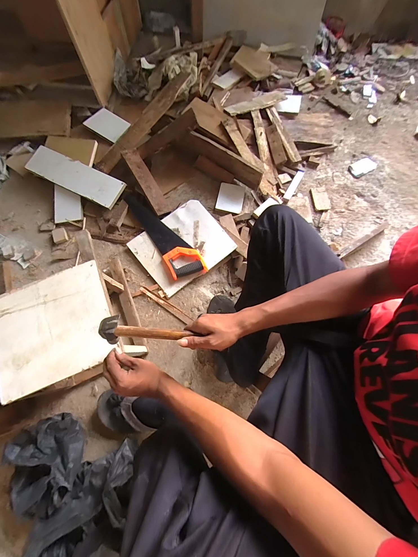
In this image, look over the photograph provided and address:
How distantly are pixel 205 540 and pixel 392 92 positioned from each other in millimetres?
1919

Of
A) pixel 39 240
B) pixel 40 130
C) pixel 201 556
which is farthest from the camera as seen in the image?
pixel 40 130

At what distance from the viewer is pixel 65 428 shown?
565 millimetres

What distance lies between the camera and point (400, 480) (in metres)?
0.283

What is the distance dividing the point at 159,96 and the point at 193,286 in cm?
74.0

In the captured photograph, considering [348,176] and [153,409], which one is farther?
[348,176]

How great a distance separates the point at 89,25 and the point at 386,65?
1582 mm

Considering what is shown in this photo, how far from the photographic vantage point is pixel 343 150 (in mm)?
1039

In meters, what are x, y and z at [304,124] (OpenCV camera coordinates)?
(0.448, -0.719, 1.016)

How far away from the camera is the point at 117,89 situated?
3.359 feet

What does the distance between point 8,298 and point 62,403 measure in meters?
0.347

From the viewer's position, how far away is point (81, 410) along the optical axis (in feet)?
2.062

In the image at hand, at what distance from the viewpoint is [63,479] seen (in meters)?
0.508

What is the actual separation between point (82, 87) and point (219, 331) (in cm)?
124.0

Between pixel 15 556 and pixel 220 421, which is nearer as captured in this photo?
pixel 220 421

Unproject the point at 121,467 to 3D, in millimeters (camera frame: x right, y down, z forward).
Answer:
(-210, 452, 520)

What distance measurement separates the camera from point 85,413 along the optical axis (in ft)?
2.046

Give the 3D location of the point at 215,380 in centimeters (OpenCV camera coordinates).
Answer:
(2.2, 32.8, 69.6)

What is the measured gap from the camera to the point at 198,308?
748 mm

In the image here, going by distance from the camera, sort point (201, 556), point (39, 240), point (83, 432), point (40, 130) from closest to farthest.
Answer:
point (201, 556) < point (83, 432) < point (39, 240) < point (40, 130)

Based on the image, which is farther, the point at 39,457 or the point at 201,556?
the point at 39,457

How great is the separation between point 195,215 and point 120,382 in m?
0.599

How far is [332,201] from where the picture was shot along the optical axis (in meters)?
0.945
